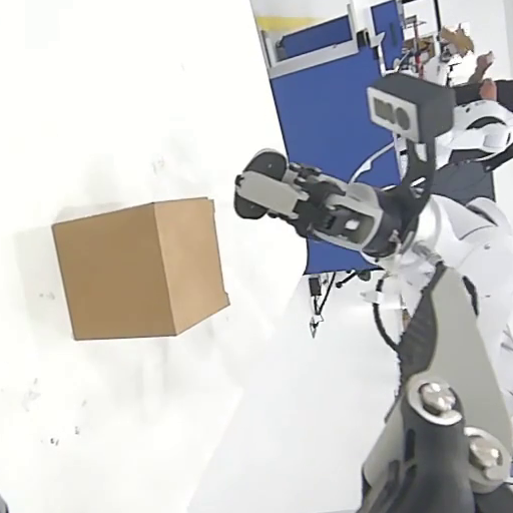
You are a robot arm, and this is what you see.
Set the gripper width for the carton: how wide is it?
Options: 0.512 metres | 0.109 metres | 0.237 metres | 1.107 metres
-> 0.109 metres
